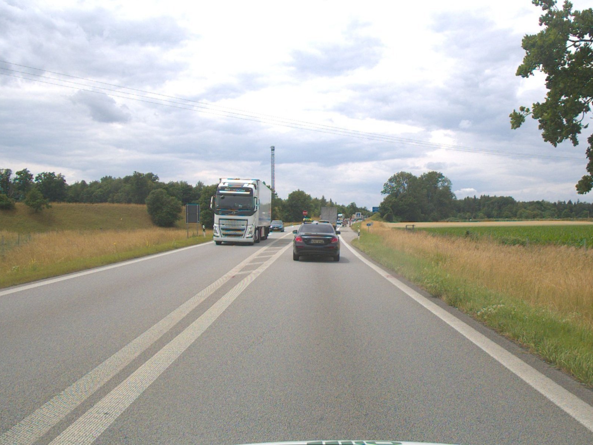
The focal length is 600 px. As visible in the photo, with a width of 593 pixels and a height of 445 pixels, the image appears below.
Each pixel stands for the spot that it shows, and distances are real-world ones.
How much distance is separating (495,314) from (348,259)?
47.2 feet

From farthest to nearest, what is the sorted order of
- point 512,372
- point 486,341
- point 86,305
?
point 86,305 → point 486,341 → point 512,372

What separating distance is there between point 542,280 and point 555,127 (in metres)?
5.12

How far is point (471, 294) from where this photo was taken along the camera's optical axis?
11.2 meters

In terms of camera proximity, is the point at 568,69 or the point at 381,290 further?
the point at 381,290

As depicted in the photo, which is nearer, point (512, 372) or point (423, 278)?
point (512, 372)

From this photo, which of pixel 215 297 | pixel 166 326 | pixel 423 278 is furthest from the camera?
pixel 423 278

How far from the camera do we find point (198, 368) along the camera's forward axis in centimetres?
627

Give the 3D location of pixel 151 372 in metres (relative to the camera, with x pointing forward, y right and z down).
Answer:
(6.00, -1.44, 1.42)

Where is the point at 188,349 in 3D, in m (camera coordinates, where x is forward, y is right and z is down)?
(7.05, -1.25, 1.41)

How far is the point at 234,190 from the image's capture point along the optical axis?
1476 inches

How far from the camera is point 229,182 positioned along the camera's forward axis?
127ft

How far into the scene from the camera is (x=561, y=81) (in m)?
8.53

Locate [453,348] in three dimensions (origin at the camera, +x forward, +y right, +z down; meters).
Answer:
(7.14, 1.89, 1.45)

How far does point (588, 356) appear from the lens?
6.06 metres

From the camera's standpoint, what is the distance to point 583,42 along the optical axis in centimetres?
777

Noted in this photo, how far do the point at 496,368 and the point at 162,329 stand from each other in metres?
4.48

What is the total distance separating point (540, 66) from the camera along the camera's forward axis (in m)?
9.32

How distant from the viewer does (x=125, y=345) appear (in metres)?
7.28

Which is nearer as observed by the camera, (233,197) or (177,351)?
(177,351)

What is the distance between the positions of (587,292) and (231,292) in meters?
6.87

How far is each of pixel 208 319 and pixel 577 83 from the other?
680cm

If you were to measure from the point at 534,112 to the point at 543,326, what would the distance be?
3.67 m
